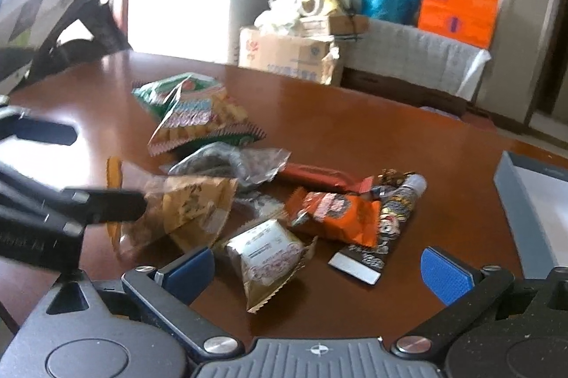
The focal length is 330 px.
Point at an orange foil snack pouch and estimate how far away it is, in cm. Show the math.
Pixel: (347, 218)
Edge pixels: (285, 207), (378, 224)
Apparent size = sqrt((378 - 285)**2 + (224 - 207)**2) = 95 px
Real size ~ 8.0 cm
Depth = focal length * real size / apparent size = 330 * 8.0 / 95 = 27.8 cm
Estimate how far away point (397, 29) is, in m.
1.654
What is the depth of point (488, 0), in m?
1.381
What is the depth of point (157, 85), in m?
0.324
